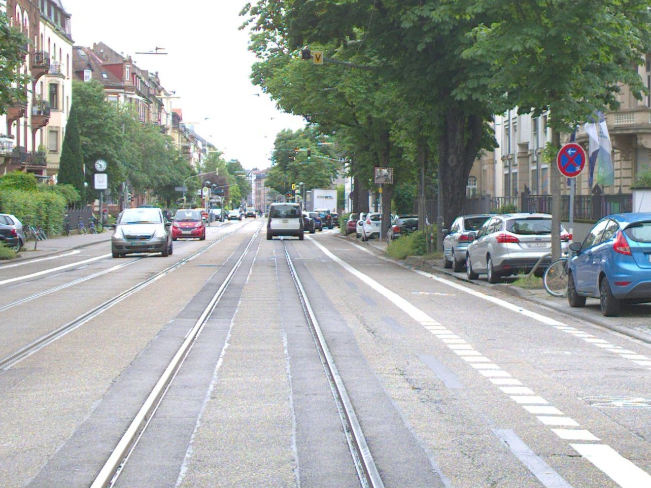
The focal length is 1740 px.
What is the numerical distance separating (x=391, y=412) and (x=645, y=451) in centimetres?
221

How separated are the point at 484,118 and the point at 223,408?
40031 mm

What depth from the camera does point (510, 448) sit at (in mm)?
11204

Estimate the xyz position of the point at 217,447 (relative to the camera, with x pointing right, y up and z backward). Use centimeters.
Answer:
(-67, -127, -1089)

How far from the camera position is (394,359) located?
56.9 feet

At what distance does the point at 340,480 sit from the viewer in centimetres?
950

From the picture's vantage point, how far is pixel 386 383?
49.0 ft

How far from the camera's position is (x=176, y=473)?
9801mm

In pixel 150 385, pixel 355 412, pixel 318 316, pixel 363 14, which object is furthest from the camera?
pixel 363 14

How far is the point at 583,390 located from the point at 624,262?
31.8ft

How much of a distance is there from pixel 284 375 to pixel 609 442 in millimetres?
4594

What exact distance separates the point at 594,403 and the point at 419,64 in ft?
127

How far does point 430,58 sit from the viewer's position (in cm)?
5030

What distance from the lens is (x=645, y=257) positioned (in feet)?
79.1

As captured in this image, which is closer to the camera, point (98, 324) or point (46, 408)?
point (46, 408)

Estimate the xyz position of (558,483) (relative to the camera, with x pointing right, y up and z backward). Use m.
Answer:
(1.31, -1.34, -9.78)

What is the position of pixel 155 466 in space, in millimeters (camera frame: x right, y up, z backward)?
(-993, -1290, -10149)

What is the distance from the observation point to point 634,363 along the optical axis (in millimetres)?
17645

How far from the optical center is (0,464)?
396 inches

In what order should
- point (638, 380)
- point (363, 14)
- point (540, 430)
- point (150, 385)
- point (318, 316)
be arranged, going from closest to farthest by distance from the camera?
point (540, 430) < point (150, 385) < point (638, 380) < point (318, 316) < point (363, 14)

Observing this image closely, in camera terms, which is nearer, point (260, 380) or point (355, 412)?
point (355, 412)

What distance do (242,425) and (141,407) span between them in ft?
4.27

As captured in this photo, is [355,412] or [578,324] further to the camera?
[578,324]
